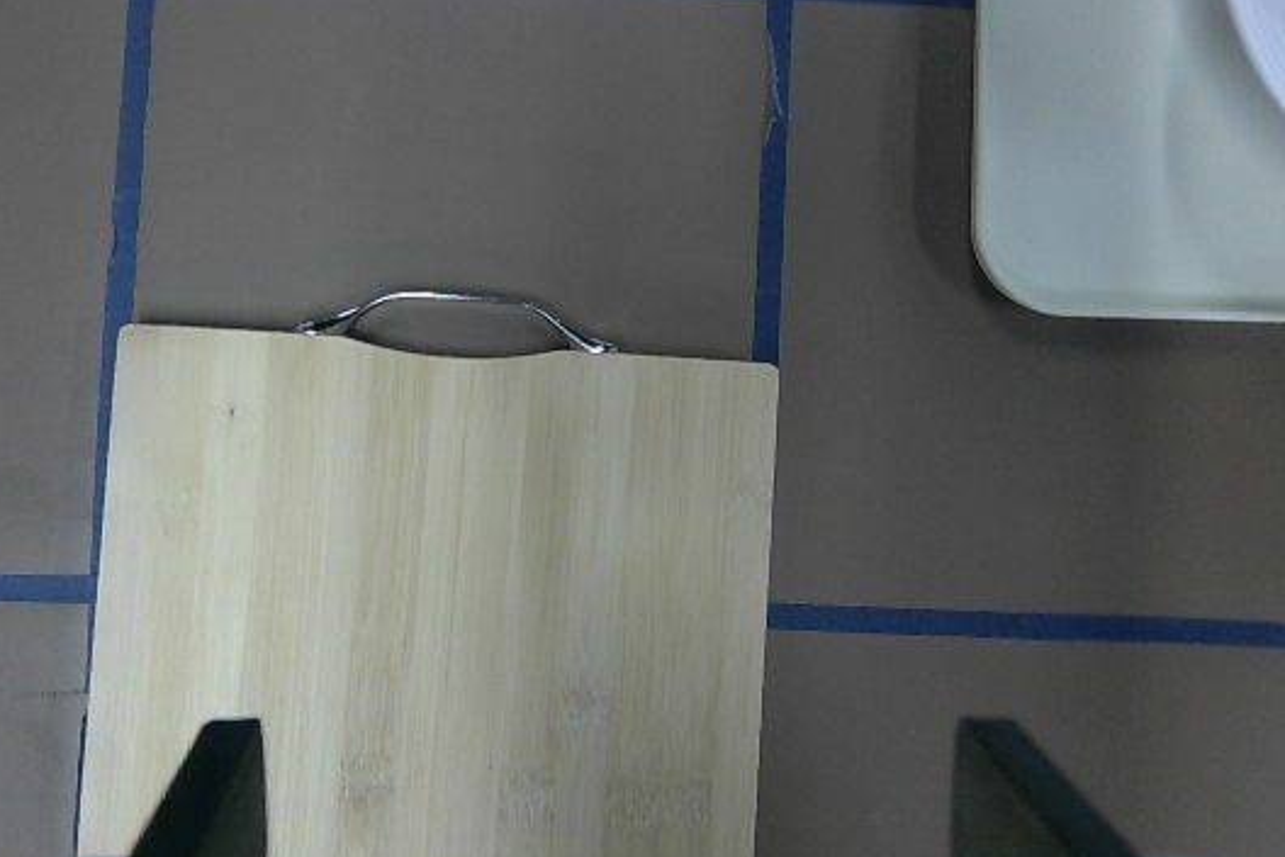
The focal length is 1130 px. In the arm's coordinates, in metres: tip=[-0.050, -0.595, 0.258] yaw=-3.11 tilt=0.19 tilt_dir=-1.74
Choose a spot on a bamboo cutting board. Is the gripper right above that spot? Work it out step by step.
Bamboo cutting board: at (470, 578)
Where the gripper would land: (529, 556)
Error right in the image ≈ -0.021 m
Error up in the image ≈ -0.007 m
Image right, in the arm's axes = (cos(yaw), sin(yaw)) = (cos(-3.11), sin(-3.11)) = (-1.000, -0.032)
Image up, in the arm's axes = (-sin(yaw), cos(yaw)) = (0.032, -1.000)
Move = error right * image right + error up * image up = -0.021 * (-1.000, -0.032) + (-0.007) * (0.032, -1.000) = (0.021, 0.008) m
Target = tip + move = (-0.050, -0.595) + (0.021, 0.008) = (-0.029, -0.587) m
Length of the move = sqrt(0.021^2 + 0.008^2) = 0.022 m
Lined up (within 0.02 m)? 0.022 >= 0.02, so no
